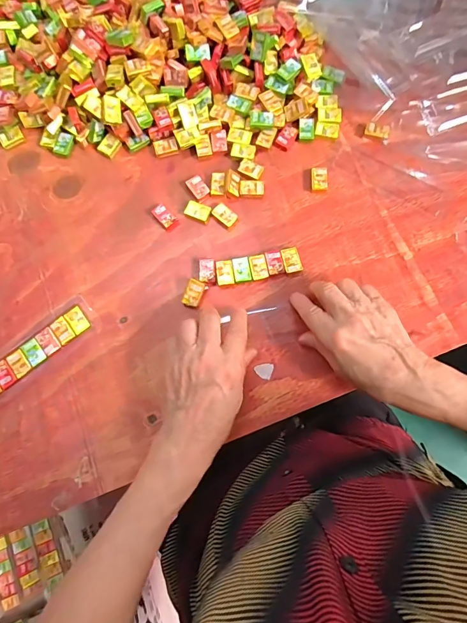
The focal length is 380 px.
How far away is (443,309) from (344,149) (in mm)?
201

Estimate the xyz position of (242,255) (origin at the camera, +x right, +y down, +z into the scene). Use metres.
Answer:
(0.009, -0.059, 0.396)

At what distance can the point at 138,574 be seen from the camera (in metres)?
0.275

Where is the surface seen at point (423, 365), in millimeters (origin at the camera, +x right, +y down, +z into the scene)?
(155, 44, 309)

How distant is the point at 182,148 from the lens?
1.359ft

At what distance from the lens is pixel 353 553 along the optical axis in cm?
26.3

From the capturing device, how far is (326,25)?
44.4 cm

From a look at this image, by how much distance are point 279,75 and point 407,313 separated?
0.958 ft

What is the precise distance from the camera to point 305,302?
355mm

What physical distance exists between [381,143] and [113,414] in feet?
1.313

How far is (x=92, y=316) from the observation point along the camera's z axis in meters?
0.382

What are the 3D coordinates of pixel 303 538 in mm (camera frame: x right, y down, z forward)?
(50, 162, 271)

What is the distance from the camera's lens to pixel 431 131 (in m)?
0.412

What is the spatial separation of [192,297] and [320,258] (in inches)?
5.49

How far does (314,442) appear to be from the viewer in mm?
439

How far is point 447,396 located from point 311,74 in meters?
0.357

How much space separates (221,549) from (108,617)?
126 mm

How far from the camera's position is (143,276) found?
15.52 inches
